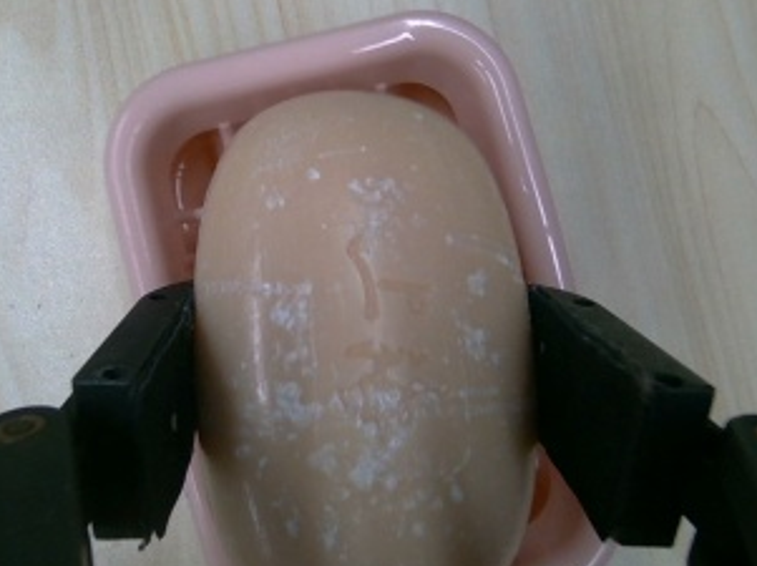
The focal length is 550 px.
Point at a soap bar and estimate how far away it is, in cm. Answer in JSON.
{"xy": [363, 333], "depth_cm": 7.0}
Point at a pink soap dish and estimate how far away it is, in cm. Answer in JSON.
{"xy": [418, 56], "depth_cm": 10.9}
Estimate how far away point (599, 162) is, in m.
0.143
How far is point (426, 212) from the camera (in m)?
0.074
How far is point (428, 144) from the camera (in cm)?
7.9
